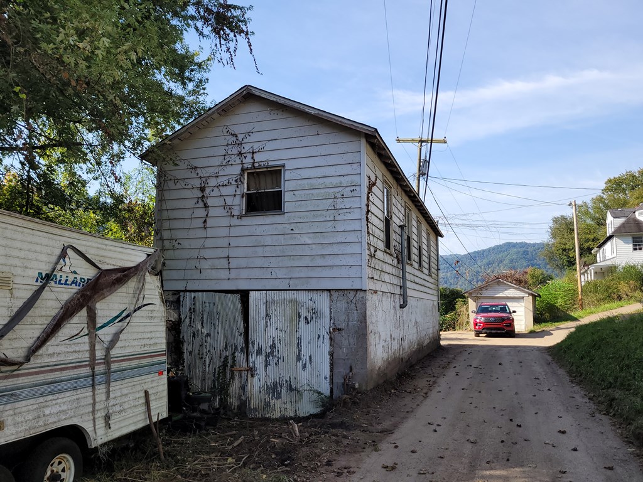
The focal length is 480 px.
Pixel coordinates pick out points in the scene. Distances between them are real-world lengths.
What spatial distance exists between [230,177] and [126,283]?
4.48m

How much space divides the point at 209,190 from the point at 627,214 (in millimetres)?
50588

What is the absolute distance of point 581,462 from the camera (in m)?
6.07

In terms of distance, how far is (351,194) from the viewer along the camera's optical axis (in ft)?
30.8

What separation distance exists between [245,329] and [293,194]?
9.55 feet

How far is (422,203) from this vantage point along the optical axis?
16.1 meters

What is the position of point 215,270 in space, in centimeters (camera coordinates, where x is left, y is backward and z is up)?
(224, -1016, -63)

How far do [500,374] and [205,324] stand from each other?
8.22 metres

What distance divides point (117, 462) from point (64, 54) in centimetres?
519

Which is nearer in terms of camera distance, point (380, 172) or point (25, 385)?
point (25, 385)

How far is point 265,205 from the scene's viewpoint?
10.1 m

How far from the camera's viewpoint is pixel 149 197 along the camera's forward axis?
19000mm

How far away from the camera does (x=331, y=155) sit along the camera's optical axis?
379 inches

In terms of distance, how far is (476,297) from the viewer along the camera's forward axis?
113 ft

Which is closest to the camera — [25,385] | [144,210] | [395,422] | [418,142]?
[25,385]

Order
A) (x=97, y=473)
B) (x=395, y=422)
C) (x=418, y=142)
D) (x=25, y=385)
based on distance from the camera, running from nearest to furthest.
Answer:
(x=25, y=385) → (x=97, y=473) → (x=395, y=422) → (x=418, y=142)

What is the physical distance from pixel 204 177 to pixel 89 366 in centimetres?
578

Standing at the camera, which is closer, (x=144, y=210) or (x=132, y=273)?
(x=132, y=273)

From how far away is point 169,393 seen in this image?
8227 millimetres

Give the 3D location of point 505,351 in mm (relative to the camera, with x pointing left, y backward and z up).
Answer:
(-7368, -19234, -4421)

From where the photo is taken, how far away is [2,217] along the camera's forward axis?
4.50m

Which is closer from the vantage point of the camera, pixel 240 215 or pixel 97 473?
pixel 97 473

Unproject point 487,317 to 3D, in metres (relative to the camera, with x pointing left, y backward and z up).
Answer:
(-9.55, -27.56, -4.42)
